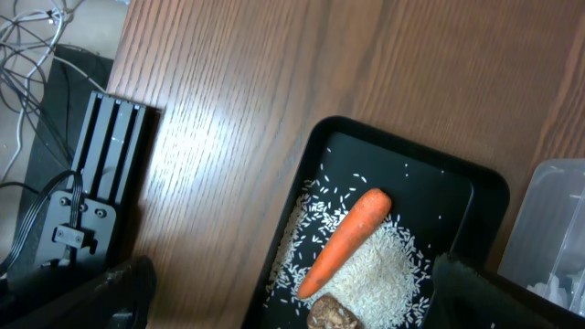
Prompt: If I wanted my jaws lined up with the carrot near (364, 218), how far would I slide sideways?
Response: About 6.5 centimeters to the right, I think.

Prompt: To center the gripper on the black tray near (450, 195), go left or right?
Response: I'd say right.

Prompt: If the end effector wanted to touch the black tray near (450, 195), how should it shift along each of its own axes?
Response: It's 15.8 centimeters to the right, 8.6 centimeters down and 18.4 centimeters forward.

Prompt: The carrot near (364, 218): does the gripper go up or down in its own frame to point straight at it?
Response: In gripper coordinates, pointing straight at the carrot near (364, 218) requires the gripper to move down.

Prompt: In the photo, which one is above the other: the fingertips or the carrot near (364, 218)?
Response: In the photo, the carrot near (364, 218) is above the fingertips.

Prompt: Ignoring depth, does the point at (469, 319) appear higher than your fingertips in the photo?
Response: No.

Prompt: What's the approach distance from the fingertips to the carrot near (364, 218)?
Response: Approx. 15.6 centimeters.

